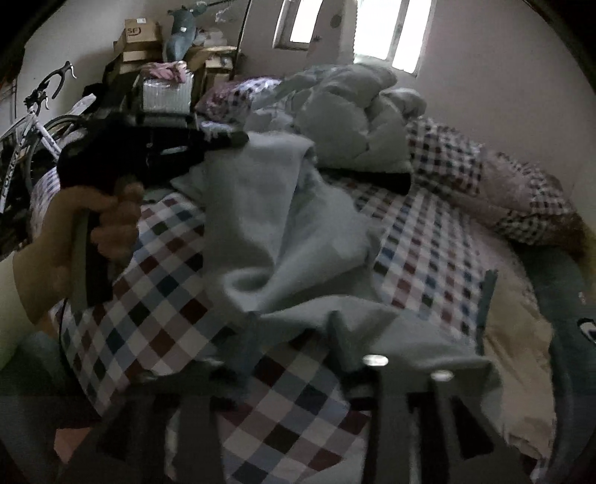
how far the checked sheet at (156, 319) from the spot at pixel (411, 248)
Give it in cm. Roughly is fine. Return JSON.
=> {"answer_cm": 44}
